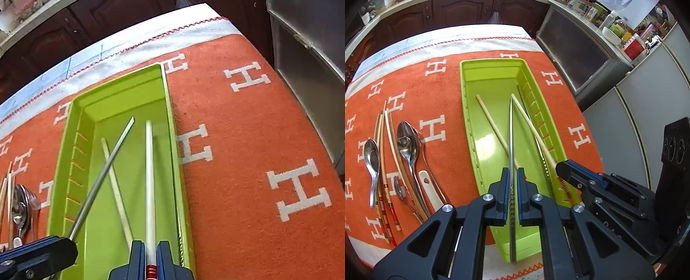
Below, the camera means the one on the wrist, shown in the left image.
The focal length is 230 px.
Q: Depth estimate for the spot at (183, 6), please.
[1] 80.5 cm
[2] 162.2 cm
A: [1]
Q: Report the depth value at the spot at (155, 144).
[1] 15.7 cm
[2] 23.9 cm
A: [2]
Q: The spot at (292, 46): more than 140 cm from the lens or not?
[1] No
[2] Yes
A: [1]
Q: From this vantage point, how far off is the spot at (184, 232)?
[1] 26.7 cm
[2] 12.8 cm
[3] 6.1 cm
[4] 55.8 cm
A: [2]
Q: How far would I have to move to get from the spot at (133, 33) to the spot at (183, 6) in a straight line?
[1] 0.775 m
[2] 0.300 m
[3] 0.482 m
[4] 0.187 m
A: [3]
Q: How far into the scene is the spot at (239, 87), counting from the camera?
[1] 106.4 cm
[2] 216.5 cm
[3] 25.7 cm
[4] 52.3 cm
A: [3]
